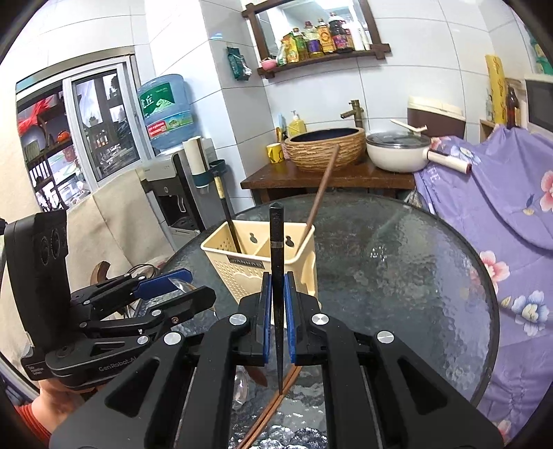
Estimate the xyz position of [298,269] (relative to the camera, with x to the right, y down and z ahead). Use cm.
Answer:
(2.5, 5.1, 22.6)

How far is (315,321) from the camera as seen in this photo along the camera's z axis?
0.078m

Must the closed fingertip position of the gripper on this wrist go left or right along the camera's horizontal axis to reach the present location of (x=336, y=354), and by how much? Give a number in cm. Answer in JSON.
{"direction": "right", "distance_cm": 1.9}

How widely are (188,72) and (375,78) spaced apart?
3.251ft

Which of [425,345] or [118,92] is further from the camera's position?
[118,92]

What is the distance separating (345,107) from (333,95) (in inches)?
3.97

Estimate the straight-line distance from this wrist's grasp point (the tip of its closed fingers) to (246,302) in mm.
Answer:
38

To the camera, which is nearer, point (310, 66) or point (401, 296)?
point (401, 296)

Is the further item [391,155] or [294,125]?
[294,125]

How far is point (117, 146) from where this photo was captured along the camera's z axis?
93.4 centimetres

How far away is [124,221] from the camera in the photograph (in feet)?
3.123

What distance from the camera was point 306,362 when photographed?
0.215ft

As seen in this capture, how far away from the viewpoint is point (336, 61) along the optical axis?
877 mm

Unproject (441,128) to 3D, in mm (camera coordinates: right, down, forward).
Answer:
(706, -402, 634)

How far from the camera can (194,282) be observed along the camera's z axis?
1.501 ft

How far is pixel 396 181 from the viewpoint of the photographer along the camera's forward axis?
0.685 m

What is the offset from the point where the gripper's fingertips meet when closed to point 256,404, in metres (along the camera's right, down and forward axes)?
(-0.027, 0.205, 0.075)

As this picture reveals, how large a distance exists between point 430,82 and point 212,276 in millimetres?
1295

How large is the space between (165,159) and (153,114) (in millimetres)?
243

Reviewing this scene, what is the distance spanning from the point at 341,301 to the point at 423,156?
62.5 cm

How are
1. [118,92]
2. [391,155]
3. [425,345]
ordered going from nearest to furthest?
[425,345] < [391,155] < [118,92]

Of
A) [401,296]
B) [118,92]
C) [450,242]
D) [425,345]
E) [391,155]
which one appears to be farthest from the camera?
[118,92]

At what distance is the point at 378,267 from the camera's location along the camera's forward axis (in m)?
0.367

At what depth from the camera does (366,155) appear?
3.069 feet

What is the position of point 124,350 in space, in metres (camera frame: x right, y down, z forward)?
(-0.078, 0.065, 0.074)

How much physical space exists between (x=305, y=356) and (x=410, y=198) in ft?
2.609

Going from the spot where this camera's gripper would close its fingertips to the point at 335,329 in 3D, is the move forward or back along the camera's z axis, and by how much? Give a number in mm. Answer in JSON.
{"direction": "back", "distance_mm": 57}
